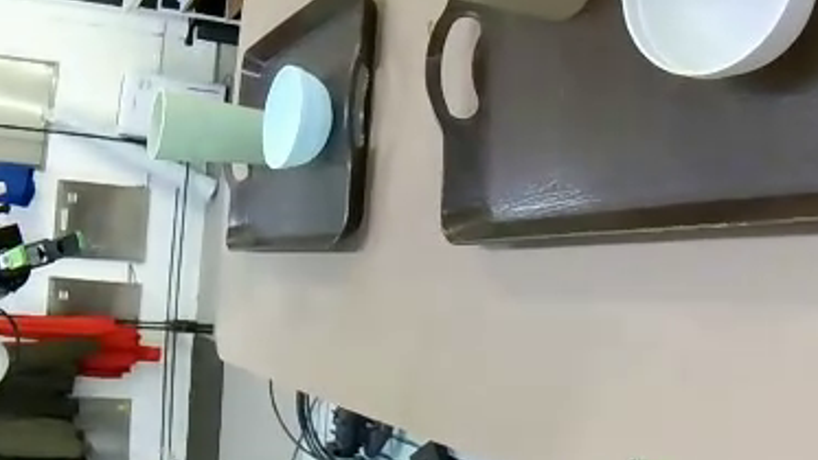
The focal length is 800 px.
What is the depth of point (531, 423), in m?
0.54
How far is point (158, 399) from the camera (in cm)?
433.8
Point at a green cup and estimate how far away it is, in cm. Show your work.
Location: (194, 125)
Edge pixels: (205, 160), (208, 96)
Apparent span = √((208 - 205)² + (160 - 96)²) = 64 px
Physical span ≈ 7.7 cm
Distance from the camera = focal length · physical span / apparent span = 800 · 7.7 / 64 = 96.2 cm
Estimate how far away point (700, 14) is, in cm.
39.6
